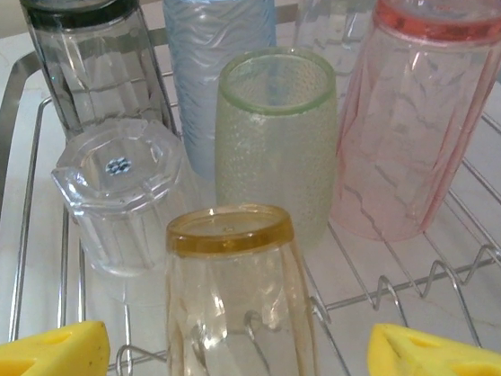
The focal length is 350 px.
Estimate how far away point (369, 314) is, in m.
0.240
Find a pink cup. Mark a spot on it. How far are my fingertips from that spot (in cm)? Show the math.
Where the fingertips would meet: pixel (237, 339), depth ≈ 9.4 cm
Pink cup: pixel (414, 114), depth ≈ 17.7 cm
Ahead = object depth - fingertip depth = 17.7 - 9.4 = 8.3 cm
Right of the fingertips ≈ 9.0 cm
Down from the fingertips ≈ -8.3 cm
Straight-line distance = √(ahead² + right² + down²) = √(8.3² + 9.0² + (-8.3)²) = 14.8 cm
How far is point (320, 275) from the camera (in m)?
0.259
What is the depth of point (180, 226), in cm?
15.9
